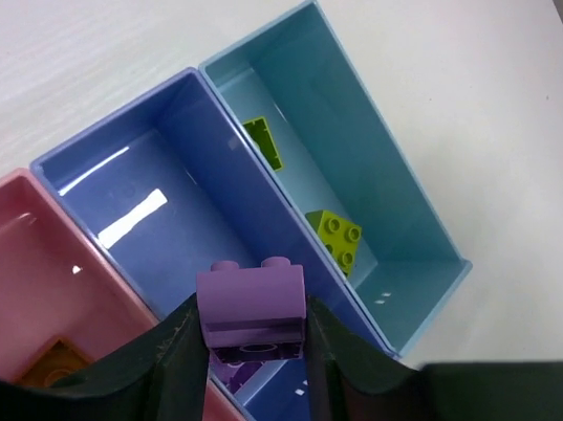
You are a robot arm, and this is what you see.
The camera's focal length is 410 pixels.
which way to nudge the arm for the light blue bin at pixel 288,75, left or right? Right.
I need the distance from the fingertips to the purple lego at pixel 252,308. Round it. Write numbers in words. Two centimetres.
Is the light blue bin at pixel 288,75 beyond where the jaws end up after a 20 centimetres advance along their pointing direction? No.
